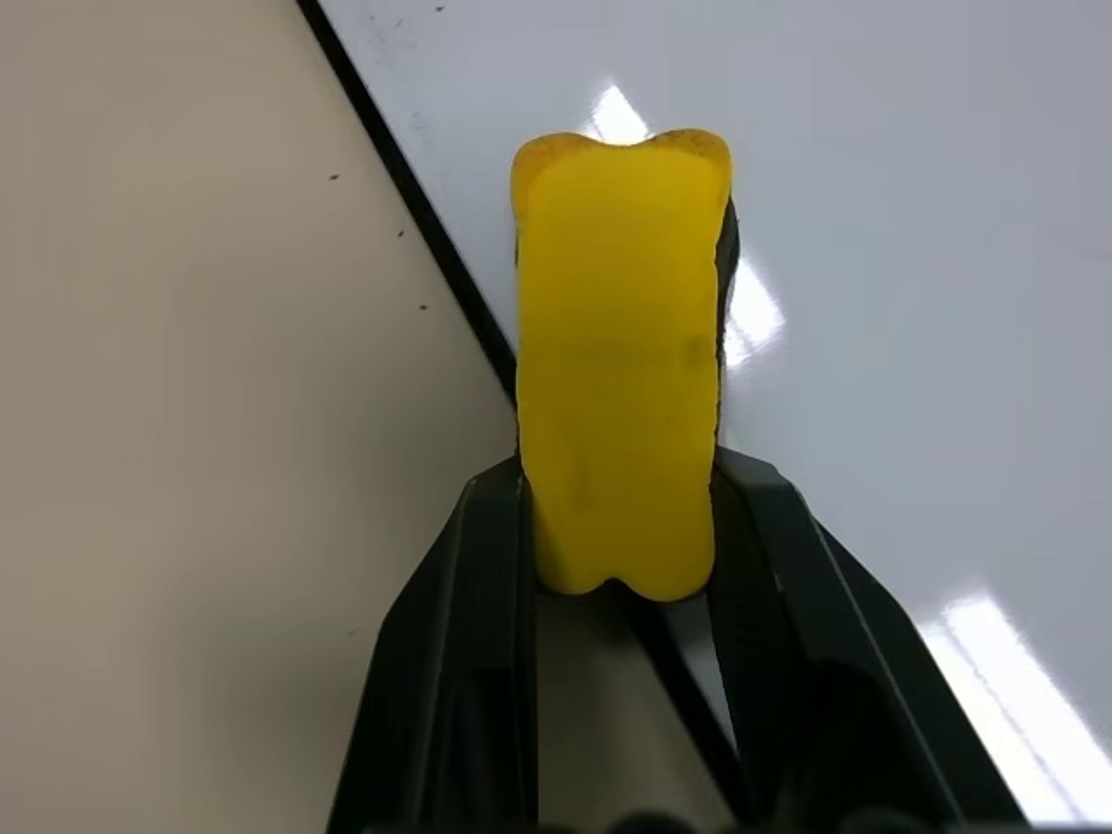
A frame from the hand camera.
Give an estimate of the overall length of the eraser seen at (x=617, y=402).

58 millimeters

